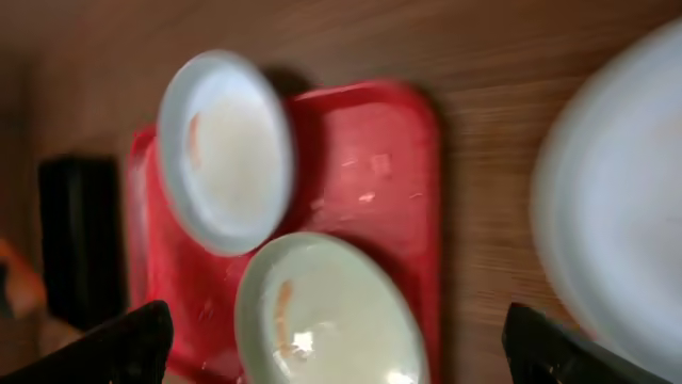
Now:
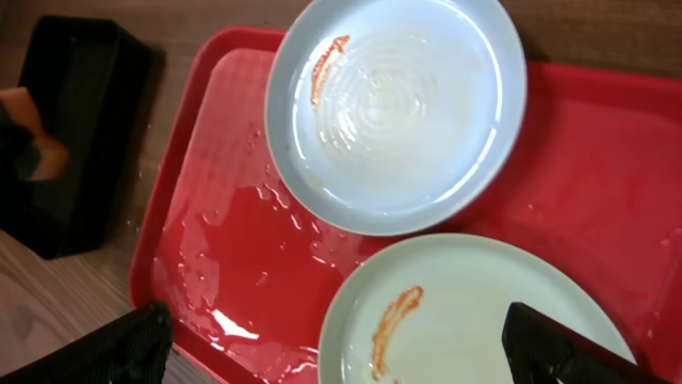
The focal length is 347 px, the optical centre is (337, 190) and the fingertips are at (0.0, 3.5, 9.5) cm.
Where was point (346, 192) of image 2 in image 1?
[232, 227]
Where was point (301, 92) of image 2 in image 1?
[186, 165]
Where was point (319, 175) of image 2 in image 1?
[215, 220]
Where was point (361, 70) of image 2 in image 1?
[214, 137]
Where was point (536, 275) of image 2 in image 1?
[342, 248]
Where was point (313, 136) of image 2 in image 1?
[205, 191]
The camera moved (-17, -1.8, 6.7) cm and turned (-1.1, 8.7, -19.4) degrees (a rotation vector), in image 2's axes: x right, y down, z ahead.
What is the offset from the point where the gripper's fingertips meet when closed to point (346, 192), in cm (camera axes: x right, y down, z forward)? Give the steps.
In image 1: (232, 227)
Lens distortion: small
Without the rotation = (232, 227) rotated by (1.1, -8.7, 19.4) degrees = (167, 174)
Disparity in x = 167 - 346 = -179 px
Pixels from centre = 167 - 337 = -170 px
Depth = (focal length × move right - pixels from centre × move ahead) / disparity = (347 × (-17) - (-170) × 6.7) / (-179) = (-5899 - (-1139)) / (-179) = -4760 / (-179) = 26.6 cm
Right of the camera = (x - centre x) × depth / focal length = (346 - 337) × 26.6 / 347 = 0.7 cm
Down from the camera = (y - centre y) × depth / focal length = (192 - 190) × 26.6 / 347 = 0.2 cm
Offset = (right, down, depth) - fingertips = (0.7, 0.2, 26.6) - (0.0, 3.5, 9.5) = (0.7, -3.3, 17.1) cm
Would the fingertips close on that exact spot? no
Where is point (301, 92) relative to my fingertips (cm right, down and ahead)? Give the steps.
In image 1: (186, 165)
Lens distortion: small
Without the rotation = (186, 165) rotated by (1.1, -8.7, 19.4) degrees = (139, 94)
Disparity in x = 139 - 301 = -162 px
Pixels from centre = 139 - 337 = -198 px
Depth = (focal length × move right - pixels from centre × move ahead) / disparity = (347 × (-17) - (-198) × 6.7) / (-162) = (-5899 - (-1326.6)) / (-162) = -4572.4 / (-162) = 28.2 cm
Right of the camera = (x - centre x) × depth / focal length = (301 - 337) × 28.2 / 347 = -2.9 cm
Down from the camera = (y - centre y) × depth / focal length = (92 - 190) × 28.2 / 347 = -8.0 cm
Offset = (right, down, depth) - fingertips = (-2.9, -8.0, 28.2) - (0.0, 3.5, 9.5) = (-2.9, -11.5, 18.7) cm
Would the fingertips close on that exact spot? no
